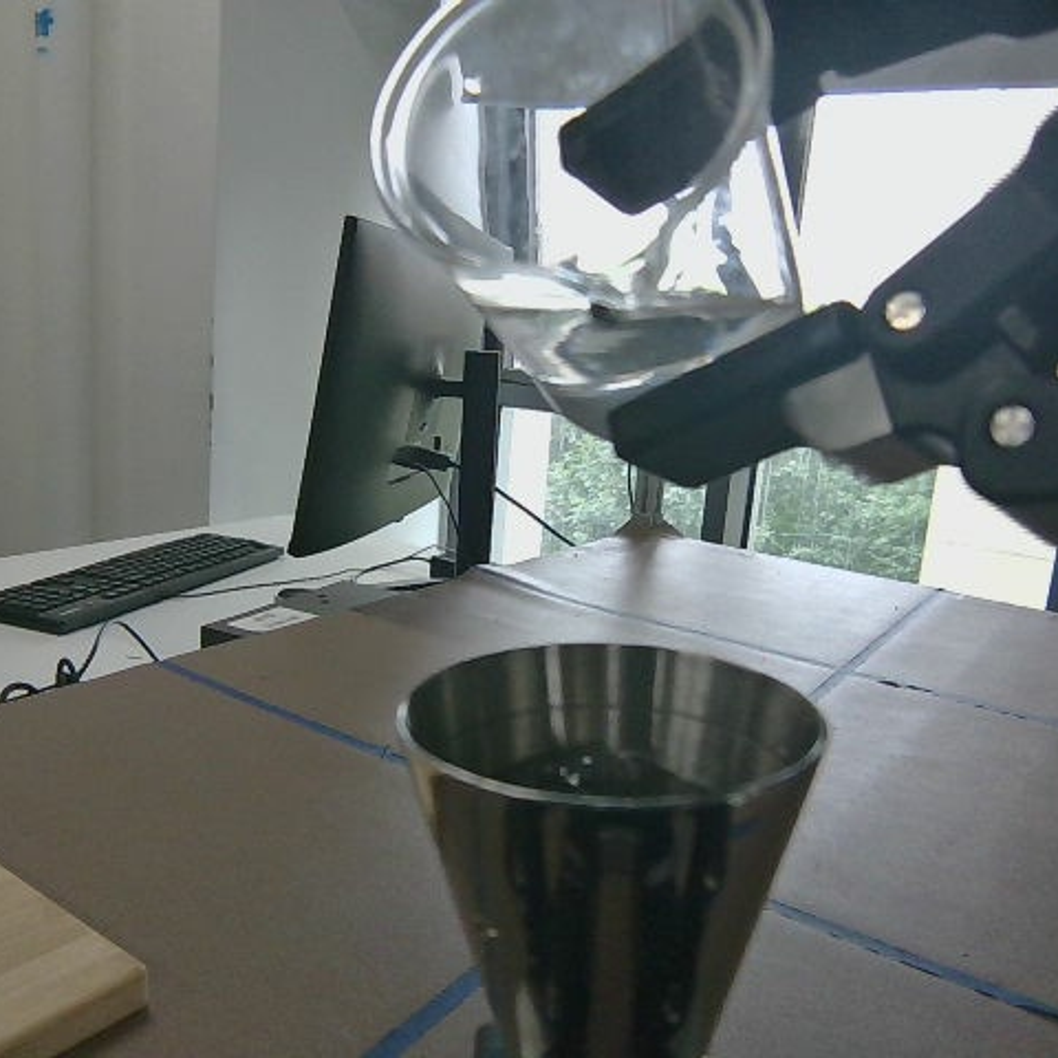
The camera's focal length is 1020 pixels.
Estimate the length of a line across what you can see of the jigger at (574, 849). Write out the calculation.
Actual span ≈ 3.8 cm
Opposite edges: (437, 849), (785, 849)
Apparent span = 785 - 437 = 348 px
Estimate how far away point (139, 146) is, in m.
2.26
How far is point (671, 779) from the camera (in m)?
0.14
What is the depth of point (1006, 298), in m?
0.11
